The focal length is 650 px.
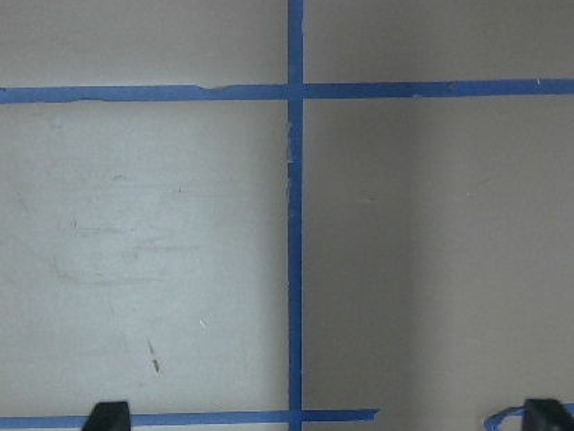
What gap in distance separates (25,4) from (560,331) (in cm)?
42.3

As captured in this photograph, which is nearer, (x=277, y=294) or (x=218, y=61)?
(x=218, y=61)

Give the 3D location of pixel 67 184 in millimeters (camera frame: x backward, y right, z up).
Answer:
(-433, -146, 21)

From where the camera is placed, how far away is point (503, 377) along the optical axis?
1.566ft

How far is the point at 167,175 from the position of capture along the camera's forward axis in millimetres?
434

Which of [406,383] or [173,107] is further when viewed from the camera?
[406,383]

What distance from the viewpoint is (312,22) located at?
416 millimetres

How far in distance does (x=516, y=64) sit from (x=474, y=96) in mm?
32

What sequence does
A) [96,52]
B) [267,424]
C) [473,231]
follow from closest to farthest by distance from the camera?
1. [96,52]
2. [473,231]
3. [267,424]

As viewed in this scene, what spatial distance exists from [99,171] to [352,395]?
241 millimetres

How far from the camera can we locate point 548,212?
0.45 metres

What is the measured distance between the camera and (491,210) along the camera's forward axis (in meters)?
0.45

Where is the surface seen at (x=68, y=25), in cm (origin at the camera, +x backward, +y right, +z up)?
(-41.0, -13.6, 11.8)

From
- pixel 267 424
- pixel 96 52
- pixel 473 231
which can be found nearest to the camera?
pixel 96 52

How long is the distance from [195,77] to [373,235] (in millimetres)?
158

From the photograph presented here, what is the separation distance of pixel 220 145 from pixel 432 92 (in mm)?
142

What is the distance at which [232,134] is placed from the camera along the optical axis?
430 mm

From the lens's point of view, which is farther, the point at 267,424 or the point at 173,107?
the point at 267,424

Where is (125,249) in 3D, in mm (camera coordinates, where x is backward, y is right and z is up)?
(-444, -111, -23)

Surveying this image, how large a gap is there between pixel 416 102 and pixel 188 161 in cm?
15.4

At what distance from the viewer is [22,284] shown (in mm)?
448

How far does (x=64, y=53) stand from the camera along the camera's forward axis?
414 mm

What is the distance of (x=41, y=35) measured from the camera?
0.41 meters
